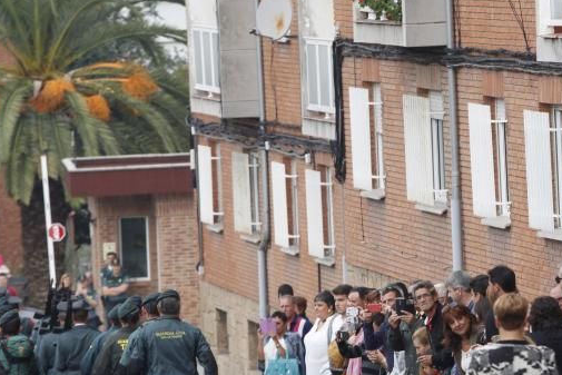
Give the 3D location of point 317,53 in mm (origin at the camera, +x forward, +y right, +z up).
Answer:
(34588, 580, 2111)

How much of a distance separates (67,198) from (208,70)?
8.23 m

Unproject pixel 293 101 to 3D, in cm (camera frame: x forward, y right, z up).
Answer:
(3693, 21, 144)

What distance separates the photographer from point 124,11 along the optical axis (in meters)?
71.4

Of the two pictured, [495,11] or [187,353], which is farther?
[495,11]

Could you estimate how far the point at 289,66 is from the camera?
37143 millimetres

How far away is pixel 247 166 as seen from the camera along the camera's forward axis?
4017 cm

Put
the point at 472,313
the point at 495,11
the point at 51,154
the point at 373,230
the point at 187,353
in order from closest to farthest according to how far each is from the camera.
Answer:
the point at 472,313 < the point at 187,353 < the point at 495,11 < the point at 373,230 < the point at 51,154

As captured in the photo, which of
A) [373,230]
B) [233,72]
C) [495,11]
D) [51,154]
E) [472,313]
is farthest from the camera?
[51,154]

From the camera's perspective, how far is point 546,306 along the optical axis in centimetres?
1406

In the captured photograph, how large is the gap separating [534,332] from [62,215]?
154 feet

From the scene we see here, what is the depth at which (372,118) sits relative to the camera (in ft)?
105

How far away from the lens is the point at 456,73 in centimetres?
2802

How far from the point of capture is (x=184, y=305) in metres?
50.2

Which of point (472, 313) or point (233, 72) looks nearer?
point (472, 313)

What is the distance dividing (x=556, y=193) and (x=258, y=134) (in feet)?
46.6

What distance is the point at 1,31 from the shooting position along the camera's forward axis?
4914 centimetres

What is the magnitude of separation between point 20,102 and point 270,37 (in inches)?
549

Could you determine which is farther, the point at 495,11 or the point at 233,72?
the point at 233,72

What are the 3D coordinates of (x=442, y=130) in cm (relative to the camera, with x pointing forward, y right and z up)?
(2921, 216, 76)

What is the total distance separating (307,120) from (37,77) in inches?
593

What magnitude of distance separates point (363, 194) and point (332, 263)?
8.23ft

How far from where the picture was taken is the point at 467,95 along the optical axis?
27.8m
